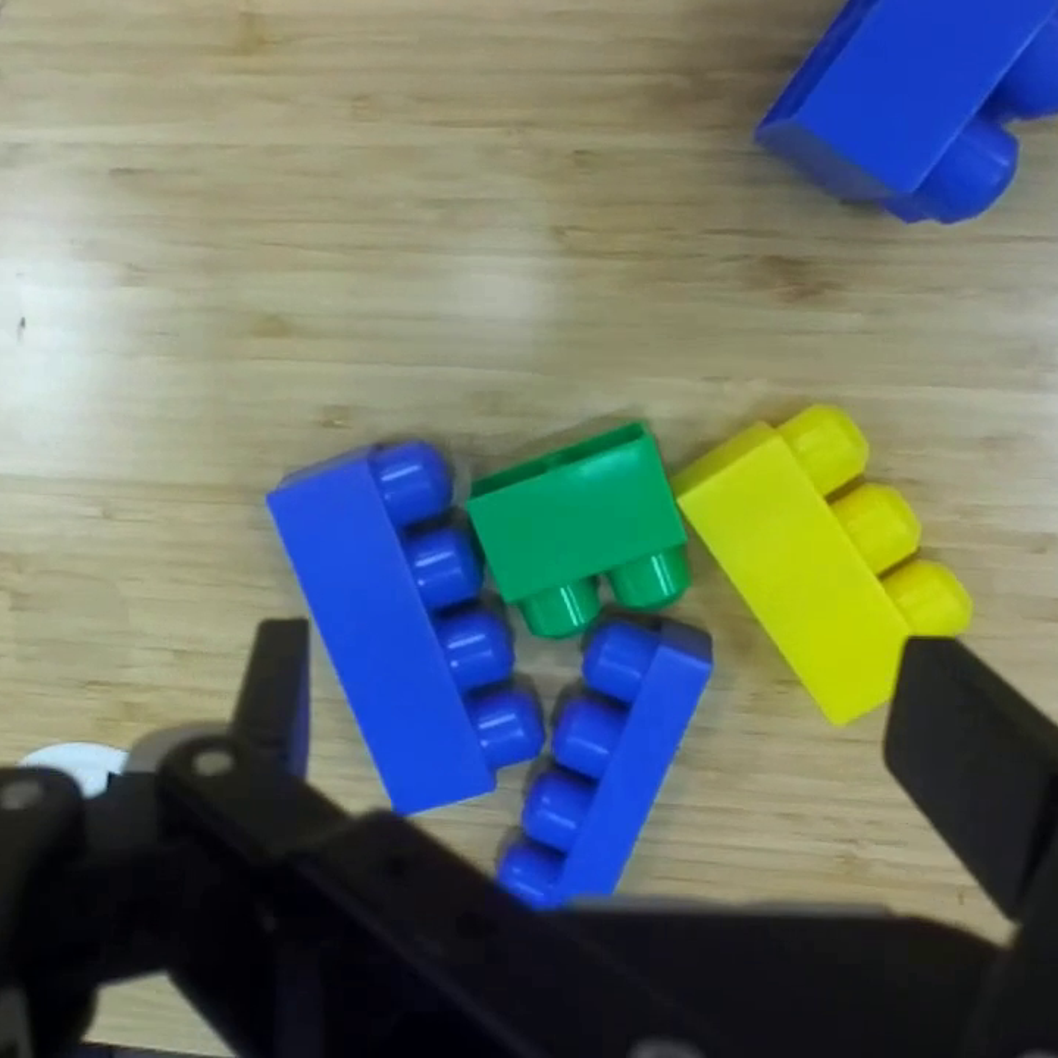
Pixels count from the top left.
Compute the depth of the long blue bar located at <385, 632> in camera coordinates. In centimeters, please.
35.7

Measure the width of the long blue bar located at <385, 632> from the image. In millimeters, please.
56

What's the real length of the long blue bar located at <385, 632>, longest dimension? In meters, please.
0.124

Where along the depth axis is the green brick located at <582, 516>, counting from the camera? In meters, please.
0.344

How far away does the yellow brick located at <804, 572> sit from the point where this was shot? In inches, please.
13.4

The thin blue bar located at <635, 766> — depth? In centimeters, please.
36.0

